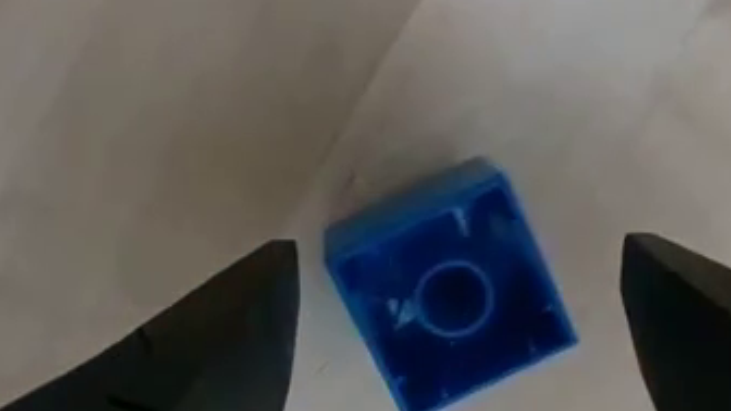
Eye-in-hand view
1. The pale wood-grain table near 11,9 is how far from the camera in centimetres? Leave out the unit.
12.0
2. Range to the small square blue brick near 451,318 in centimetres? Leave out the unit.
11.5
3. How far from the camera would you say the spot at 1,175 is in centimetres? Leave out the unit.
12.7
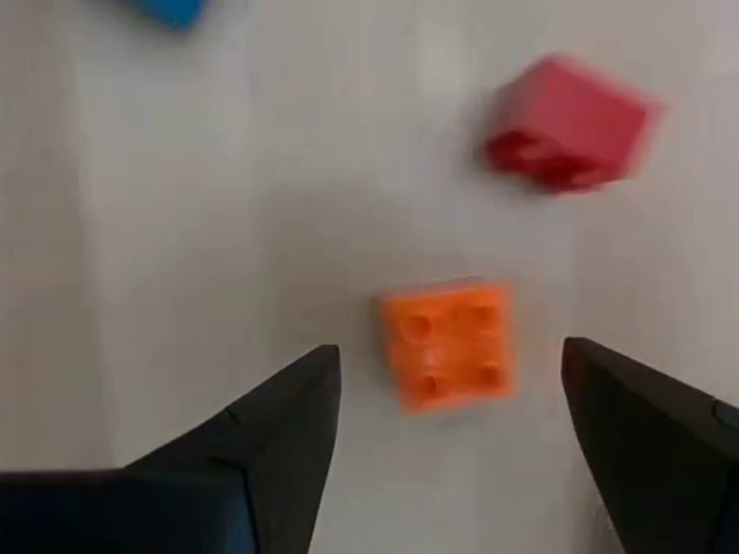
4. The spot at 396,274 is how far from the camera in centimetres? Leave out the unit.
14.6
5. Range to the orange four-stud block near 444,342 in centimetres? Leave out the unit.
13.0
6. How far from the camera would you say the red block near 570,125 is in centimetres? Leave out the unit.
11.5
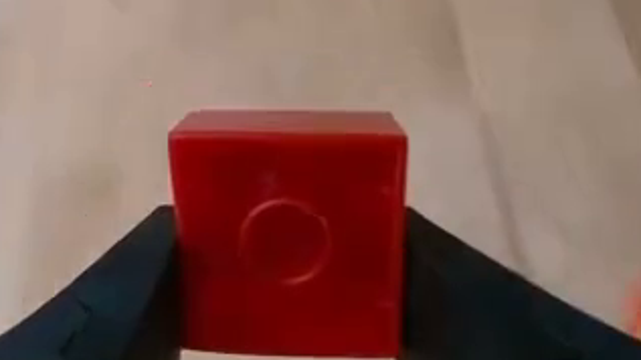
7. The small red block near 286,233 is how far from the camera in centimetres? Leave out the unit.
8.7
8. Range to the spot at 583,51 in centimetres? Leave out the unit.
22.0
9. How far from the camera would you say the spot at 180,276 is in centimetres? Leave out the unit.
9.0
